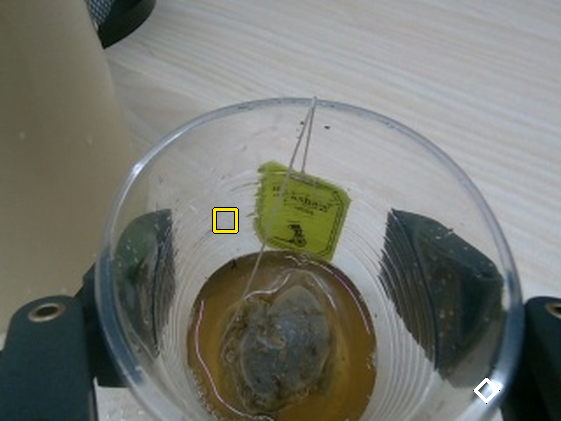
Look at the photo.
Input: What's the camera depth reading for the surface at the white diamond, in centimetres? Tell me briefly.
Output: The surface at the white diamond sits about 6.4 centimeters away.
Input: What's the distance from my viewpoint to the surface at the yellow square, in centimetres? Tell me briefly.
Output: Somewhere near 13.0 centimeters.
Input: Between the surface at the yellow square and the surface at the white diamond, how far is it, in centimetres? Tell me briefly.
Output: About 8.8 centimeters, straight-line.
